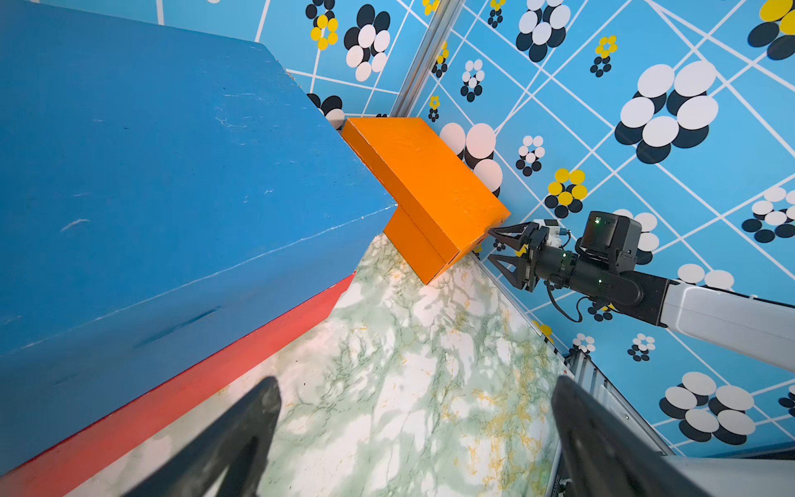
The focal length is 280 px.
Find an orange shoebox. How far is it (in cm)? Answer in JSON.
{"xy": [448, 211], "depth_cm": 53.7}
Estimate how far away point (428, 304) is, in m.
0.54
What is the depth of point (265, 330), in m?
0.28
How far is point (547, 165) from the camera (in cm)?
61.0
